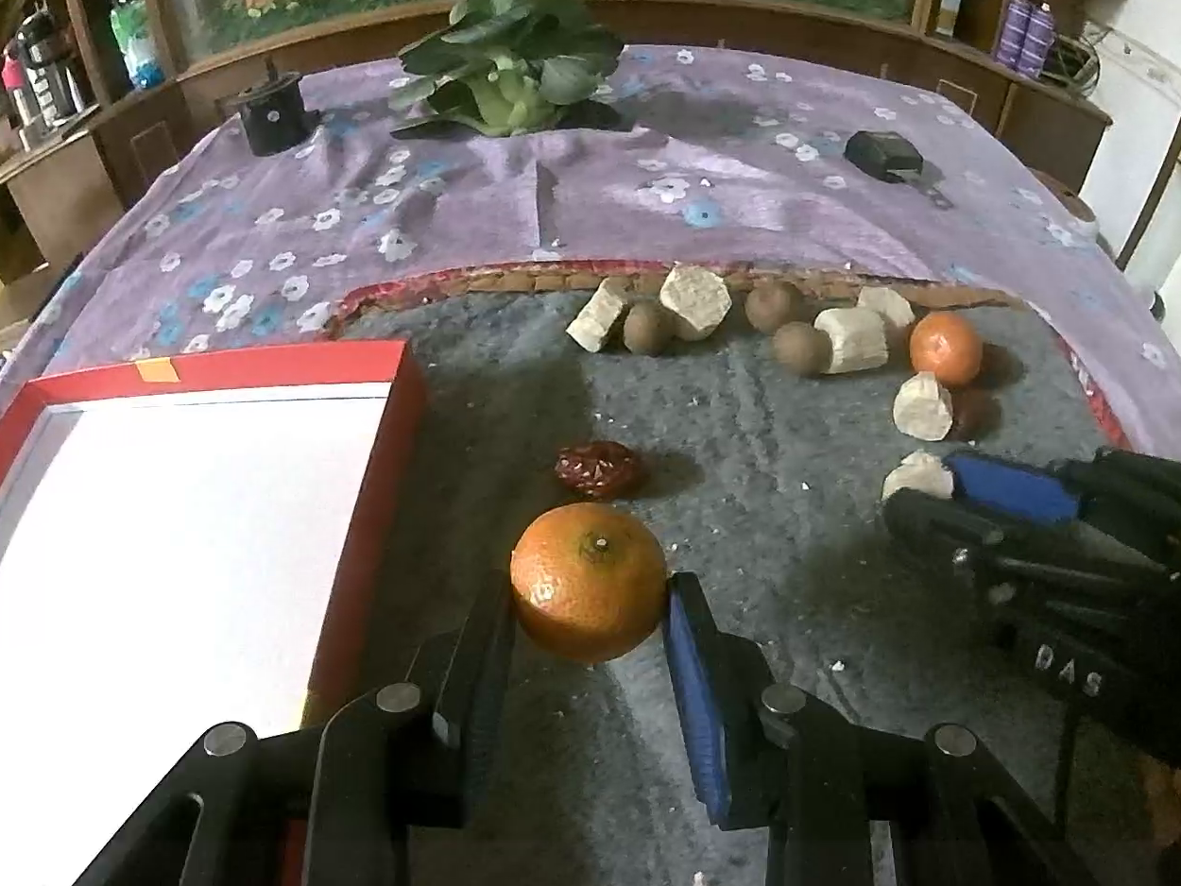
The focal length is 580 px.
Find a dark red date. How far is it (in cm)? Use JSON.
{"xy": [599, 469], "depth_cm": 18.9}
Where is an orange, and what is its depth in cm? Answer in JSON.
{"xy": [590, 583], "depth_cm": 10.8}
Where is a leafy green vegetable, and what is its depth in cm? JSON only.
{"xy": [509, 63], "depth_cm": 33.7}
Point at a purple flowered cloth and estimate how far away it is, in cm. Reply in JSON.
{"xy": [500, 195], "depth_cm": 32.8}
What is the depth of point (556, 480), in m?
0.200
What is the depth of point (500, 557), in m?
0.181
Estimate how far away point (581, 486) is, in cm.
19.1
